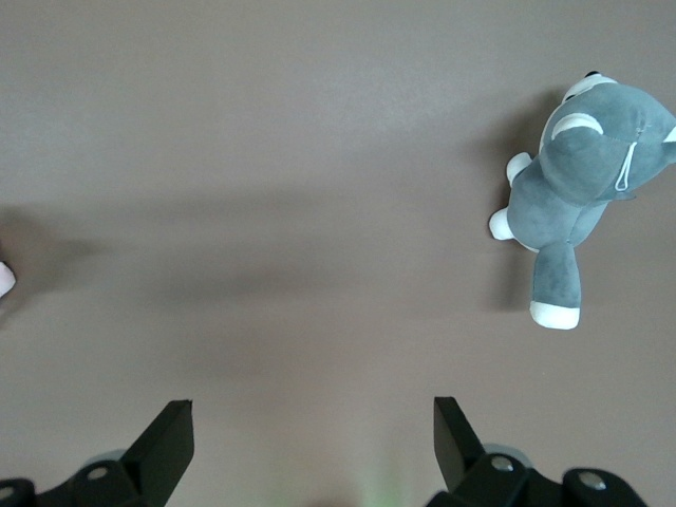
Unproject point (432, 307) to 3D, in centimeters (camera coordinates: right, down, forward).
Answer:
(12.6, 7.2, 56.2)

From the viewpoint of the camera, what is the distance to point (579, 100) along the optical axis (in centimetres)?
37.8

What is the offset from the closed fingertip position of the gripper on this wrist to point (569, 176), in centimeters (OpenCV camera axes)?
(23.3, -13.5, 22.9)

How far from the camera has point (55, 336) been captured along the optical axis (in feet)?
1.85

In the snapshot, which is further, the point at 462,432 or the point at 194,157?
the point at 194,157

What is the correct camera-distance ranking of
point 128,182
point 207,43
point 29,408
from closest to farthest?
point 207,43, point 128,182, point 29,408

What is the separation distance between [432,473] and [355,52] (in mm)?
616

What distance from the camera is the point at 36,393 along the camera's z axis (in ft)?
1.93

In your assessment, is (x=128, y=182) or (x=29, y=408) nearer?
(x=128, y=182)

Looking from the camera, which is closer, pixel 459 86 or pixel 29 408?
pixel 459 86

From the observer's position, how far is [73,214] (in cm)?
51.9

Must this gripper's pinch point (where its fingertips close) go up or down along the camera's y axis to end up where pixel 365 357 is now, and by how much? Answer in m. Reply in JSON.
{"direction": "down", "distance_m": 0.086}

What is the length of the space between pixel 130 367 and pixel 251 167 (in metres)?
0.34

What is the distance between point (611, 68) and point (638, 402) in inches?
18.94

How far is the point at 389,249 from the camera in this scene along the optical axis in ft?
1.77

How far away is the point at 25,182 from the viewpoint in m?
0.51

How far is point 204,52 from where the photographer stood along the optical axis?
0.47 meters

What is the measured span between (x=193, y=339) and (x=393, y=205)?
331 millimetres

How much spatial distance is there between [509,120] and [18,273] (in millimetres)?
663

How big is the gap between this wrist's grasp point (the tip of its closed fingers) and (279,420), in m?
0.49

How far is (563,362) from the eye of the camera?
0.59 meters

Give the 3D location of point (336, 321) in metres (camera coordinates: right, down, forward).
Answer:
(-0.006, 0.092, 0.566)

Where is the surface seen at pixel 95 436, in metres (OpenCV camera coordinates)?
(-0.369, 0.274, 0.609)

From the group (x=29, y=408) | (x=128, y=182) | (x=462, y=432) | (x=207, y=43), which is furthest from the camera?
(x=29, y=408)

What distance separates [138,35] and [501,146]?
44.8 cm

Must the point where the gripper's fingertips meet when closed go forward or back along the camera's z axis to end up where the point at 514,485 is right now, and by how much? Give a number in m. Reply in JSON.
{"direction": "back", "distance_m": 0.068}

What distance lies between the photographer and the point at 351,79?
1.579 feet
